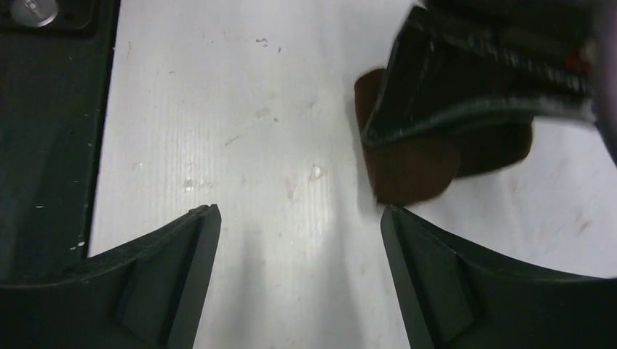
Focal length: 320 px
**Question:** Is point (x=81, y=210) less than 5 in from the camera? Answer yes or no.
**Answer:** no

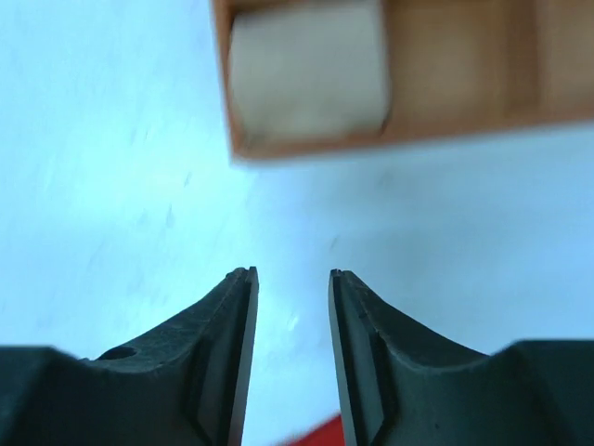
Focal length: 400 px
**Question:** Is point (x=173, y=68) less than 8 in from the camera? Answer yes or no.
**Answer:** no

